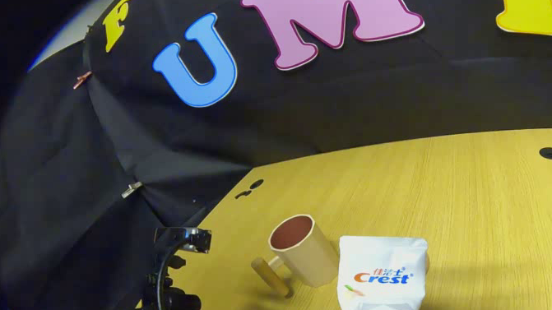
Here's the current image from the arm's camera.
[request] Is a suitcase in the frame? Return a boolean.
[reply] false
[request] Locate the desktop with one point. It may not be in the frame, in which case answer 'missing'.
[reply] (549, 274)
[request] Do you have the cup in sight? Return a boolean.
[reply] true
